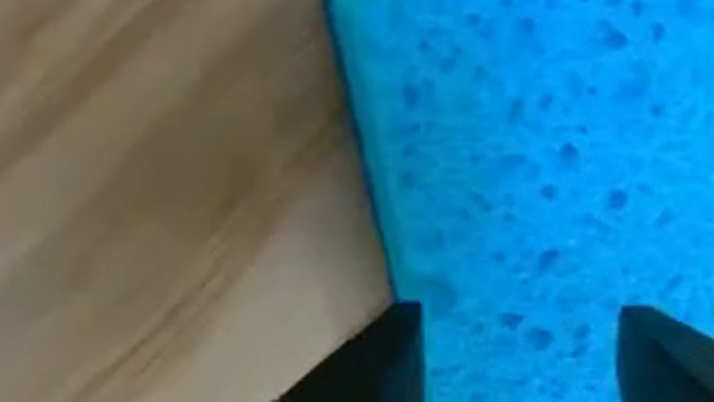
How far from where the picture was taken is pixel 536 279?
118 millimetres

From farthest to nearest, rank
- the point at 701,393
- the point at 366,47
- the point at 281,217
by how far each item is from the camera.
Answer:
1. the point at 281,217
2. the point at 366,47
3. the point at 701,393

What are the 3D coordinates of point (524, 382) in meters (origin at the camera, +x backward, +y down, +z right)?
(-0.126, 0.031, 0.029)

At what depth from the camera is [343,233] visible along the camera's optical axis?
121 mm

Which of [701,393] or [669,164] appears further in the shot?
[669,164]

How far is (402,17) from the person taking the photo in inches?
3.75

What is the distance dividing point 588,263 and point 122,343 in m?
0.074

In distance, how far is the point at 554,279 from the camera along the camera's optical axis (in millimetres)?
119

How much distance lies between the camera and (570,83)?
4.17 inches

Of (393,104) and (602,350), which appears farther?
(602,350)

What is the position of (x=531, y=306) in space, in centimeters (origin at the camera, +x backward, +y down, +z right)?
(-12.0, 1.7, 2.9)

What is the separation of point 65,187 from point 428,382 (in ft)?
0.201

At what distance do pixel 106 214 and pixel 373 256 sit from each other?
0.135 ft

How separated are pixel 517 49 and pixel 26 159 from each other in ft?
0.216

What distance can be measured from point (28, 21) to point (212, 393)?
0.204 ft

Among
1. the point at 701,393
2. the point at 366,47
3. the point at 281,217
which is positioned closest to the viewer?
the point at 701,393

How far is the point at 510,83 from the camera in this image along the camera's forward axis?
10.2 cm

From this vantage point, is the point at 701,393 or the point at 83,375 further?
the point at 83,375

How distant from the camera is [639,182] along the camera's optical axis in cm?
11.9

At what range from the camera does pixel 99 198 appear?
10.7 cm

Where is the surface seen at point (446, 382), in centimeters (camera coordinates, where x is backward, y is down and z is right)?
(-12.2, 3.0, 1.5)

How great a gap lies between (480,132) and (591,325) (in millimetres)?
45

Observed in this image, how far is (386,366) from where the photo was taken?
0.266 feet
